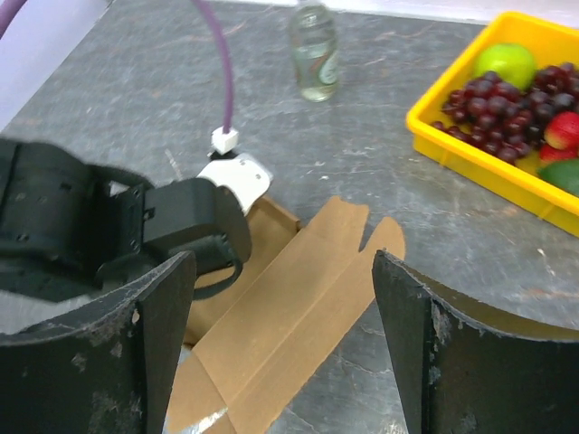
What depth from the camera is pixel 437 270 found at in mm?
403

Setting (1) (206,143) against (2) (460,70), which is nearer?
(2) (460,70)

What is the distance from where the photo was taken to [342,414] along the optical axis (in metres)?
0.353

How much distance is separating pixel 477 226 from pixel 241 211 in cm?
30.8

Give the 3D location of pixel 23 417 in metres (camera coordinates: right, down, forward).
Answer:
(-0.043, 0.032, 0.057)

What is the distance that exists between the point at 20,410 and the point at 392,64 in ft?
2.001

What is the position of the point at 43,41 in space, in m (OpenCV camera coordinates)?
(-0.507, -0.367, 0.726)

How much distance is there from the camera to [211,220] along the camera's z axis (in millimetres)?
210

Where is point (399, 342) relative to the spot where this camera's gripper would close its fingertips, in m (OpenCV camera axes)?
(0.039, 0.023, -0.033)

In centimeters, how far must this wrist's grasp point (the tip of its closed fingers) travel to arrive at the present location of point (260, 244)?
30.4

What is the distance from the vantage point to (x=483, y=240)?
1.346 ft

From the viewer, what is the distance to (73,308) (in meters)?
0.454

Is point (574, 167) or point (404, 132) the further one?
point (404, 132)

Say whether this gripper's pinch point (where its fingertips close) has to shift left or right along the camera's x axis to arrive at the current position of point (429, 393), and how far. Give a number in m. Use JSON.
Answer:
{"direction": "right", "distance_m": 0.040}

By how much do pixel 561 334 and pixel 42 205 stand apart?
8.54 inches

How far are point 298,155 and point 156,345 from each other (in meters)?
0.423

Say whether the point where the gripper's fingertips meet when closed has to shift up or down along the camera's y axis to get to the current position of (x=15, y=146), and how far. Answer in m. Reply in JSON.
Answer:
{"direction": "up", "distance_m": 0.057}

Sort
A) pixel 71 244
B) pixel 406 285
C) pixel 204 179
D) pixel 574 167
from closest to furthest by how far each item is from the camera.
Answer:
pixel 406 285 < pixel 71 244 < pixel 204 179 < pixel 574 167

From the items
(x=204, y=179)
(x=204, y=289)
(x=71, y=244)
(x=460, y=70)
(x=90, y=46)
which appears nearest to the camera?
(x=71, y=244)

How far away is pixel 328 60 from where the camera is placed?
1.570 ft

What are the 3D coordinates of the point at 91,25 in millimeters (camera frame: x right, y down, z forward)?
(-428, -419, 764)

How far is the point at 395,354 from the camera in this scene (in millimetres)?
120

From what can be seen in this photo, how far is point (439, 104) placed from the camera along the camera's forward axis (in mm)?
457

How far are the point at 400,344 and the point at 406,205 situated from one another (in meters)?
0.353

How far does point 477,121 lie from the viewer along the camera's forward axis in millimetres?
439

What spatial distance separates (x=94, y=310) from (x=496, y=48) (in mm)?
541

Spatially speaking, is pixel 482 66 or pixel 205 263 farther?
pixel 482 66
